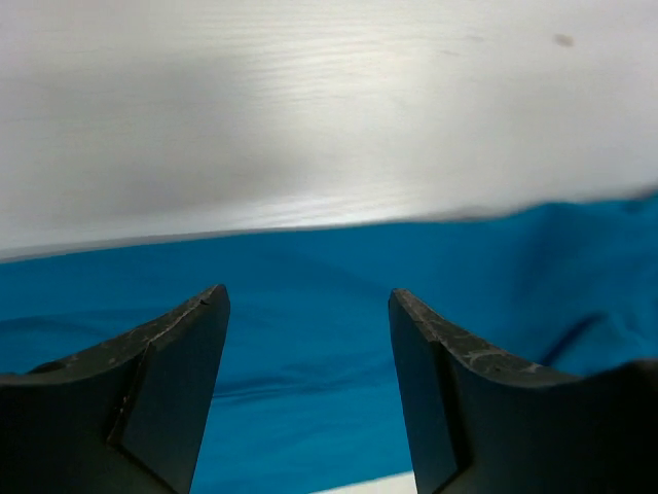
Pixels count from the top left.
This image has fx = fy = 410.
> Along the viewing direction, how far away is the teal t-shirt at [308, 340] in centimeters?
25.7 cm
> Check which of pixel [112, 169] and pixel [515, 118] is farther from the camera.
pixel [515, 118]
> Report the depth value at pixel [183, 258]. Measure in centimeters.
22.5 cm
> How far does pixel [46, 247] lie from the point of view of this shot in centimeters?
21.0 cm
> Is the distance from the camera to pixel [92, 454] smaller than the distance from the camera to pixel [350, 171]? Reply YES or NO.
YES
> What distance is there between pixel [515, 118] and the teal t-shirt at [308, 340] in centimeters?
18.2 cm
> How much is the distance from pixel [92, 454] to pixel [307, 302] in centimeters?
18.2 cm
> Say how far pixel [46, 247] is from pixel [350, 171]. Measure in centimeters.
16.7 cm
